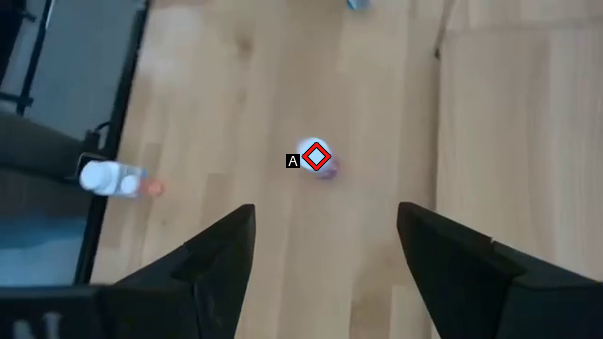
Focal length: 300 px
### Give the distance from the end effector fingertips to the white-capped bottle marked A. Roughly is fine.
25 cm

